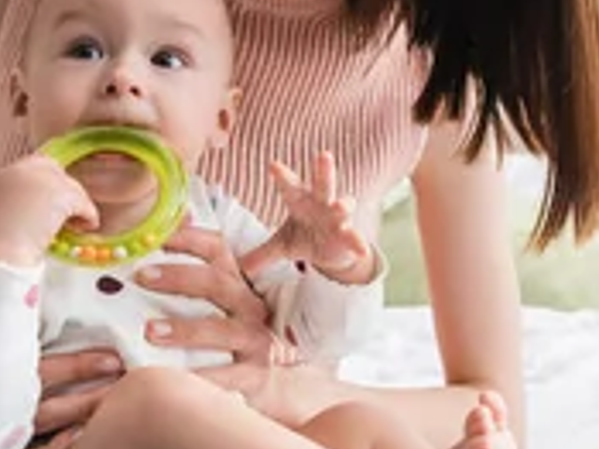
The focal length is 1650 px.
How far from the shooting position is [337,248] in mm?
875

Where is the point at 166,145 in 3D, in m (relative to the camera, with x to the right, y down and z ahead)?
(-0.07, -0.04, 0.86)

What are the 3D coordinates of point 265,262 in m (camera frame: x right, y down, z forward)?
(-0.02, 0.02, 0.93)

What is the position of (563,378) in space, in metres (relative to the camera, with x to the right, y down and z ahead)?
(0.29, 0.17, 1.78)

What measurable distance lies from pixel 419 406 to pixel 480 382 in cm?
10

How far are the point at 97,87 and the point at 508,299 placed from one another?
40 cm

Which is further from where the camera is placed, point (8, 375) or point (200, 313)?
point (200, 313)

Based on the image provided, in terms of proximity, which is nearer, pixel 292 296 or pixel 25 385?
pixel 25 385

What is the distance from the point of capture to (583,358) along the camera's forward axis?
6.24ft

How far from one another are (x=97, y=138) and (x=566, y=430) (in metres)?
0.80

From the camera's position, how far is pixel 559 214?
1043mm

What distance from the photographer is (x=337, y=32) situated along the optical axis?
103 cm

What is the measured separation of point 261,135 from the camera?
103 cm

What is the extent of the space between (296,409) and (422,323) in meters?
1.23

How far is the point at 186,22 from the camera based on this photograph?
892 millimetres

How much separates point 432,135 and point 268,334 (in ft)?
0.74

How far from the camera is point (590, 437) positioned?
1.46 meters

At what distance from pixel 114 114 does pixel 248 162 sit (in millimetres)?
176

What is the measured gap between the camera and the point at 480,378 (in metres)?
1.15

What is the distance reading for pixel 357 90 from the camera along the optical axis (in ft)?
3.42
